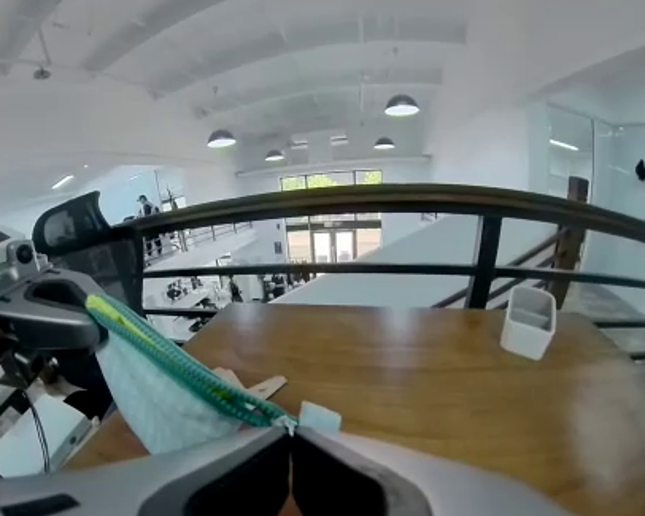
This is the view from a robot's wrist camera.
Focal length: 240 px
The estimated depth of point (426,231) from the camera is 2.15 m.
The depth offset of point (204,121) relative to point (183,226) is 4.55 m.
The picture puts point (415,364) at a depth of 0.37 m.
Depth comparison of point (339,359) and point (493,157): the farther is point (493,157).
